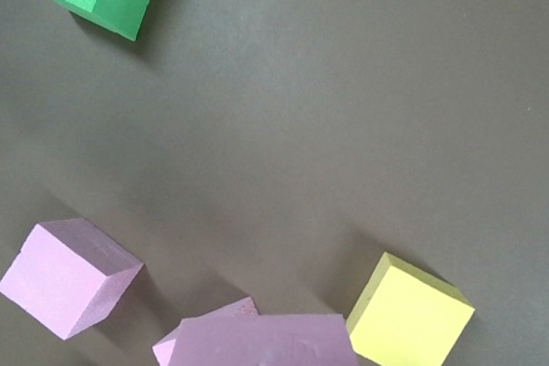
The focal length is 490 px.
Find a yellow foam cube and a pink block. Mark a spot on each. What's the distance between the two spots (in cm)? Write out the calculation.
Yellow foam cube: at (408, 317), depth ~ 30.9 cm
Pink block: at (70, 274), depth ~ 33.5 cm
Difference in the image plane ~ 23.0 cm
Depth difference = 33.5 - 30.9 = 2.6 cm
Total distance = sqrt(difference in the image plane**2 + depth difference**2) = sqrt(23.0**2 + 2.6**2) = 23.1 cm
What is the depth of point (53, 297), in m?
0.34
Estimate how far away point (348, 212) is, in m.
0.36
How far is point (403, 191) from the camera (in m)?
0.36
